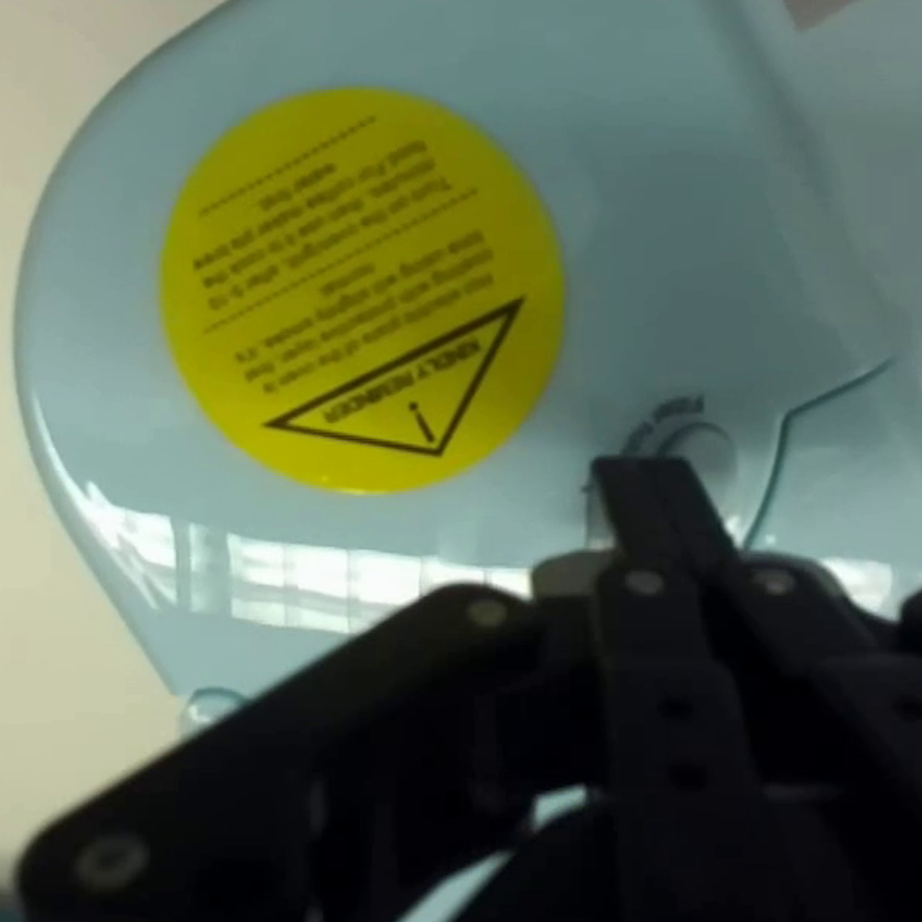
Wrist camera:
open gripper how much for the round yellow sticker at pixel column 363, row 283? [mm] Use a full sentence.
Side to side, the width of the round yellow sticker at pixel column 363, row 283 is about 66 mm.
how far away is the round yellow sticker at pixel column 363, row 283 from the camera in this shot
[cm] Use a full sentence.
The round yellow sticker at pixel column 363, row 283 is at a depth of 18.3 cm.
